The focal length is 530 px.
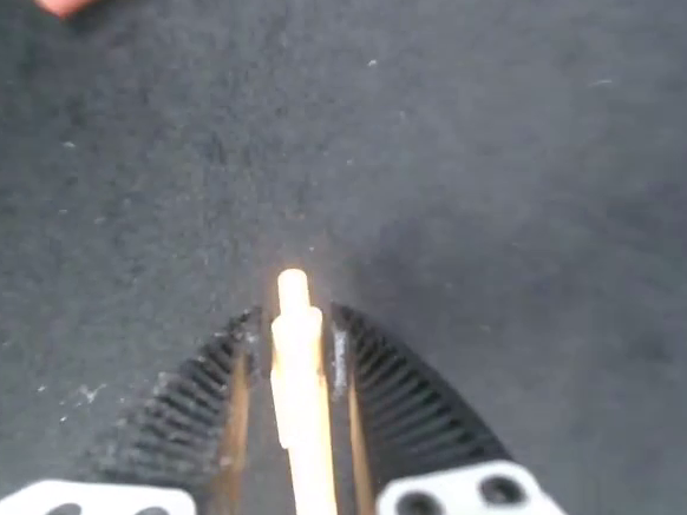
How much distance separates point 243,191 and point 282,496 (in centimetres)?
10.9

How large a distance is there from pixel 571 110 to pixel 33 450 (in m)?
0.196

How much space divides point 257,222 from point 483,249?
6.7 centimetres

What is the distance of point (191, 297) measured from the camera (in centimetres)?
16.0

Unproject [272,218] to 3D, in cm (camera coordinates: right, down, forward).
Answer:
(-2.0, -1.1, 15.3)

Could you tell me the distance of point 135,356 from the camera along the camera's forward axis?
0.165 m

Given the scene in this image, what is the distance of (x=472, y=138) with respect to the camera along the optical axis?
148mm

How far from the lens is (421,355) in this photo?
0.173 meters

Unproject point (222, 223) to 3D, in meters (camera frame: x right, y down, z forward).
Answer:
(-0.035, -0.010, 0.152)

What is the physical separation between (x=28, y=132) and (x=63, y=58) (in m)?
0.022

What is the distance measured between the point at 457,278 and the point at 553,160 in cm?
4.3

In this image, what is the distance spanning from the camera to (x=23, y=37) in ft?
0.429

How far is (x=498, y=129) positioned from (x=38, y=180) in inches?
4.97

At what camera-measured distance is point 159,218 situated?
0.493 ft

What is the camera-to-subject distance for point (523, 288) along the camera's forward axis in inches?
6.58

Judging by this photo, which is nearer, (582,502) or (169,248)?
(169,248)

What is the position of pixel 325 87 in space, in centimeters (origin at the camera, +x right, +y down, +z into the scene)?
(-0.5, -4.5, 14.1)

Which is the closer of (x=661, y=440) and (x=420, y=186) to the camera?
(x=420, y=186)

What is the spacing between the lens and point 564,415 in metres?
0.186

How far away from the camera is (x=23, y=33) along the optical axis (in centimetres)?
13.1

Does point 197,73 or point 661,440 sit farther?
point 661,440
